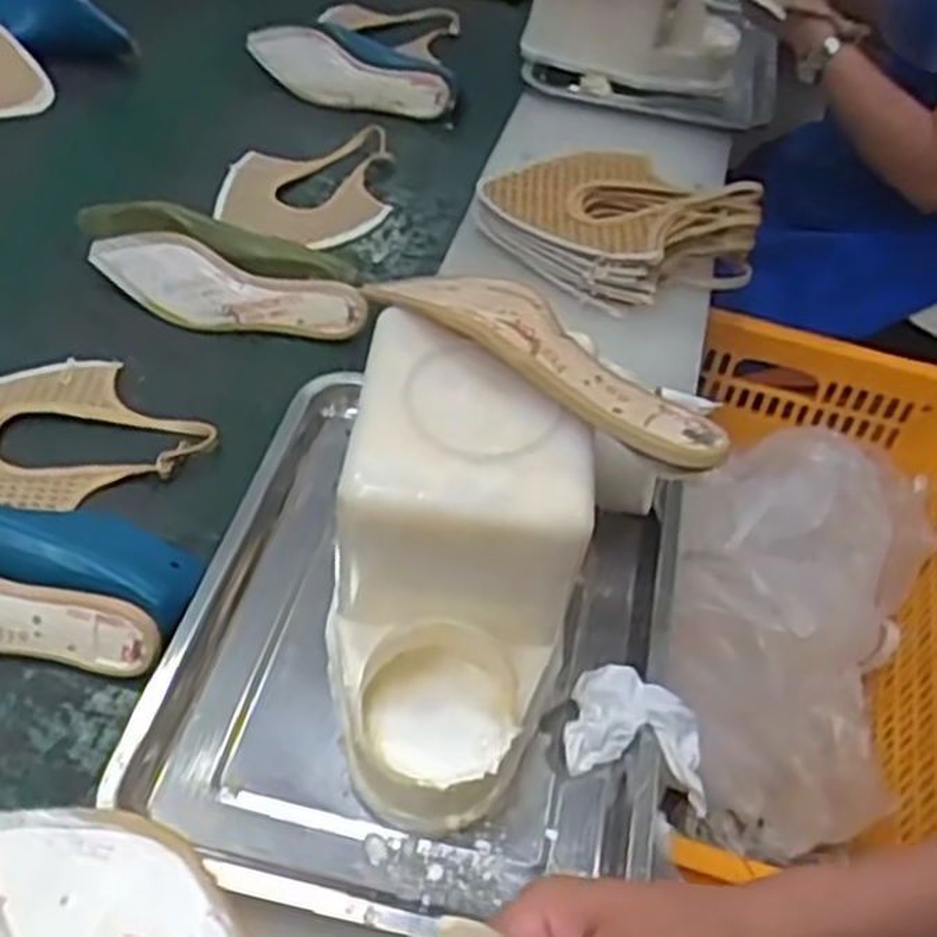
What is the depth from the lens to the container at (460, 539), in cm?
55.0
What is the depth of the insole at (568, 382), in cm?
53.9
